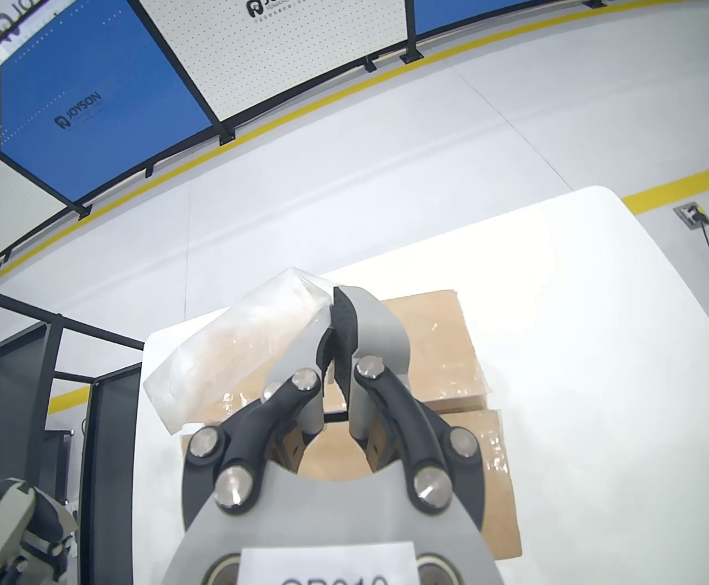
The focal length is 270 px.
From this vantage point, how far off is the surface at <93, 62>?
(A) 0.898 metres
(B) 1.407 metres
(B) 1.407 metres
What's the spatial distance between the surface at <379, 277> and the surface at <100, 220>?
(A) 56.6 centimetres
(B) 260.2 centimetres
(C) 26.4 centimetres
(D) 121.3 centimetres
(B) 260.2 centimetres
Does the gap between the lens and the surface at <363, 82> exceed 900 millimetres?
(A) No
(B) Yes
(B) Yes
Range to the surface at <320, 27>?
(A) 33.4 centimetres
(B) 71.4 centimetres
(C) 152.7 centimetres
(C) 152.7 centimetres
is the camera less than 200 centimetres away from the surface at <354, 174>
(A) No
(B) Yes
(B) Yes
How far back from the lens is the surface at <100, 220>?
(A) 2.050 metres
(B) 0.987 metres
(A) 2.050 metres
